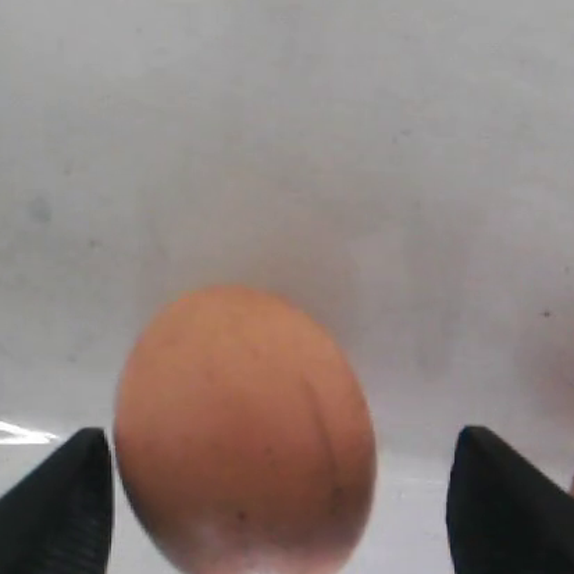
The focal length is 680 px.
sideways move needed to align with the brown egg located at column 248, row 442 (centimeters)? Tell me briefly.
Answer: I'd say 0.5 cm to the left.
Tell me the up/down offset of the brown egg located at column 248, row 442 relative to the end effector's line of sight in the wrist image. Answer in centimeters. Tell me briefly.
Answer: The brown egg located at column 248, row 442 is 1.6 cm up.
